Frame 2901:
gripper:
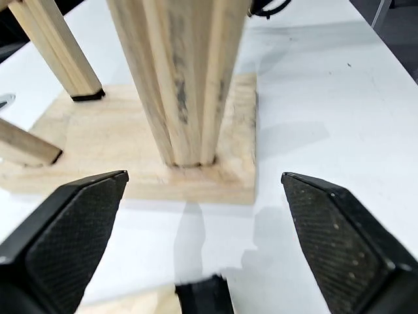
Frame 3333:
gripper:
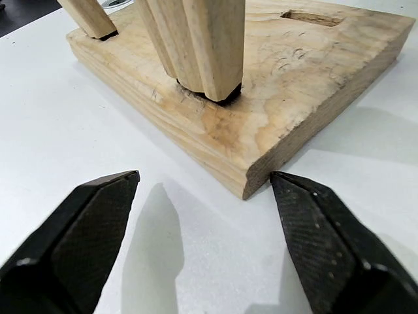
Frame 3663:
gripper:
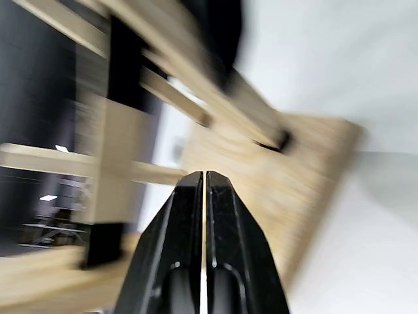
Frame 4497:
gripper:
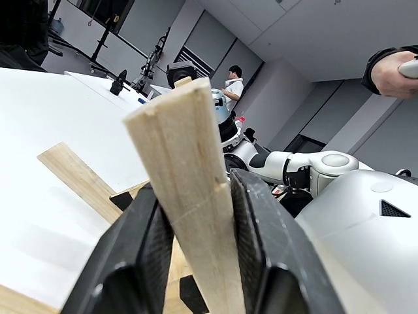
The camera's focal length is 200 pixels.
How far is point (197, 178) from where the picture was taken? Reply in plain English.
Close to 6.5 centimeters.
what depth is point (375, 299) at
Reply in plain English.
Maybe 16.4 centimeters.
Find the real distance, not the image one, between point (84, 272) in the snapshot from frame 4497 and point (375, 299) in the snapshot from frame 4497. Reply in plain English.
That's roughly 22.1 centimeters.
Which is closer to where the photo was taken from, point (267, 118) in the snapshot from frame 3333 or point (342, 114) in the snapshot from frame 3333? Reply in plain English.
Closer: point (267, 118) in the snapshot from frame 3333
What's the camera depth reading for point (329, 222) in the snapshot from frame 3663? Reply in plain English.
15.1 centimeters or so.
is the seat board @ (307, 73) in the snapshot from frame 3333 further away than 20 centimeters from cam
No.
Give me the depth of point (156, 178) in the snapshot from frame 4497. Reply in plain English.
Roughly 6.5 centimeters from the viewpoint.
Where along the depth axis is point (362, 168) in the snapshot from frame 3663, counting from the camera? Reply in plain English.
That's 14.4 centimeters.
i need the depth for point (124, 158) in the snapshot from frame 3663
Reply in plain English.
I'd estimate 9.8 centimeters.
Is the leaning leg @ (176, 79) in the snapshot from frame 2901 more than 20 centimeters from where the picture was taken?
No.
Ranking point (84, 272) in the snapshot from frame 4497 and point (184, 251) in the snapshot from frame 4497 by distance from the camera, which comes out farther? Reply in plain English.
I think point (184, 251) in the snapshot from frame 4497.
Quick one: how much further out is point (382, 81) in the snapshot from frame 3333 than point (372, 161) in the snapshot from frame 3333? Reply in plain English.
Point (382, 81) in the snapshot from frame 3333 sits 3.5 centimeters further back.
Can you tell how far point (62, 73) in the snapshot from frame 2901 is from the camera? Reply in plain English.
Its depth is about 21.3 centimeters.
